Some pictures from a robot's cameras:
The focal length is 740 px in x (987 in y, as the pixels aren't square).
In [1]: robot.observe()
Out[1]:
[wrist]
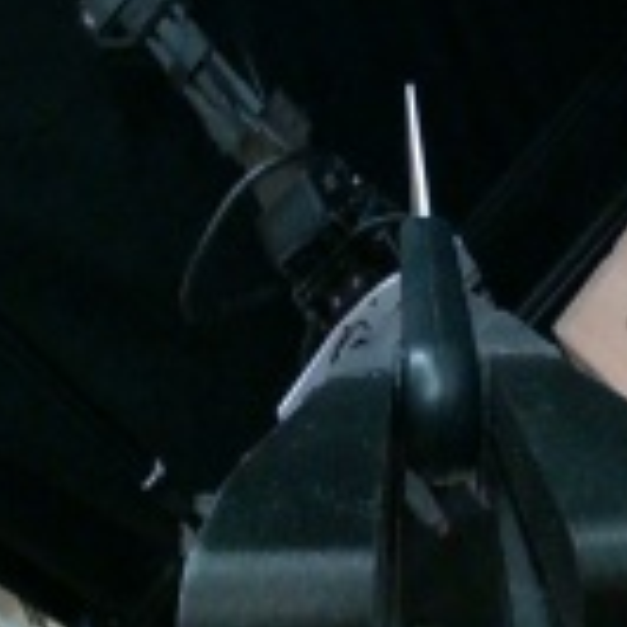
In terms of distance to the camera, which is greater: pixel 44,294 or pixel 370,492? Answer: pixel 44,294
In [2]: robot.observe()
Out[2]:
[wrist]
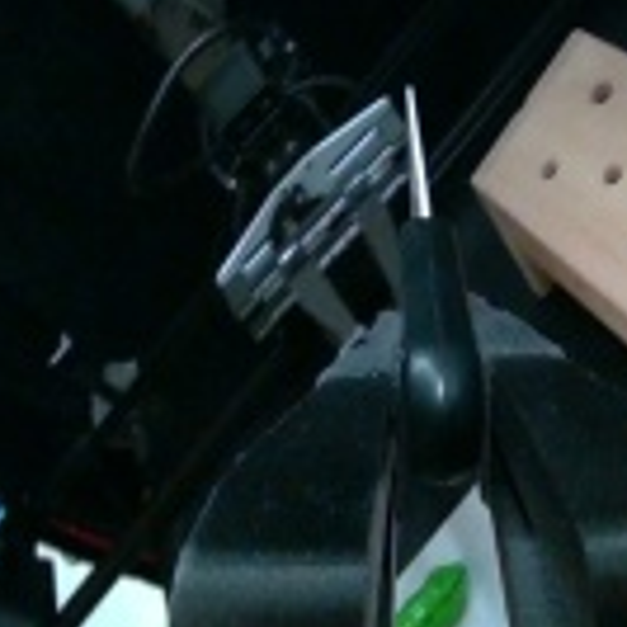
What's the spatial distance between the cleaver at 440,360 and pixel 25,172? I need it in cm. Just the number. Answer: 79.4
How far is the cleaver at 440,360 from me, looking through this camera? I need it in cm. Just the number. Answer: 11.3
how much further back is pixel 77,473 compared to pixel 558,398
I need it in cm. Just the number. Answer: 89.9
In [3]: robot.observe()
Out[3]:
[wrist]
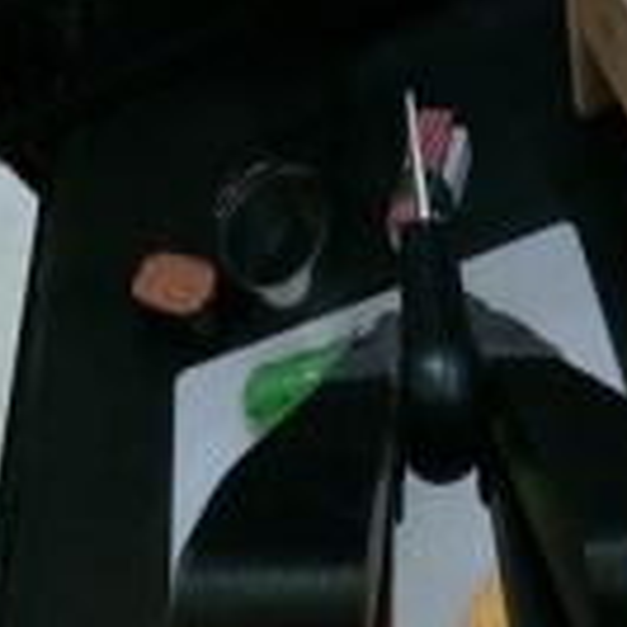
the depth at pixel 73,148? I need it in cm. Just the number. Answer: 68.9
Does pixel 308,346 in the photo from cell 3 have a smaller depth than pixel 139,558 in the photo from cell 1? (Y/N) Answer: Y
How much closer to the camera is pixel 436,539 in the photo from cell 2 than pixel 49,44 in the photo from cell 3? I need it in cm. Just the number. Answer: 18.9
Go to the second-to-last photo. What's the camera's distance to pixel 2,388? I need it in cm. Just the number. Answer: 92.3
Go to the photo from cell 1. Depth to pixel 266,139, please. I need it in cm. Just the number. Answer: 60.5
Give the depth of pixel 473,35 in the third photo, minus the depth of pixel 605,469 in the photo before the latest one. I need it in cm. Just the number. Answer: 49.8
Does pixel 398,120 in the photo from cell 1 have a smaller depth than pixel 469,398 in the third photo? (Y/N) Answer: N
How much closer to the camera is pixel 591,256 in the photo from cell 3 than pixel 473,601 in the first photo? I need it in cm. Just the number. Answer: 19.1
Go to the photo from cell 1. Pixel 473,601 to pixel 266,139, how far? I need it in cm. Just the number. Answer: 34.6
